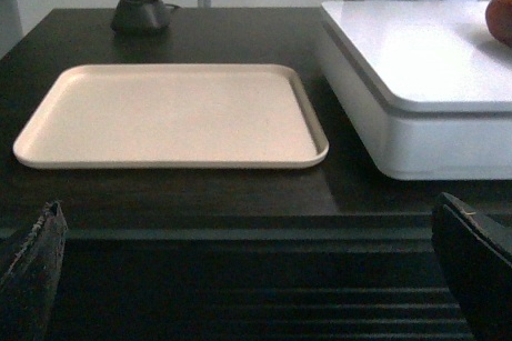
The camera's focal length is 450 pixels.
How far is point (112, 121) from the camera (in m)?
0.488
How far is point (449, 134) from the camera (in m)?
0.350
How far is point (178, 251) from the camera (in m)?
0.363
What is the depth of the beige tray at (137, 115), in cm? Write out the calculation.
Real size: about 30.5 cm
Opposite edges: (31, 116), (314, 115)
Size in pixels = sqrt((314 - 31)^2 + (116 - 115)^2) = 283 px
Distance from the camera = focal length * real size / size in pixels = 450 * 30.5 / 283 = 48.5 cm
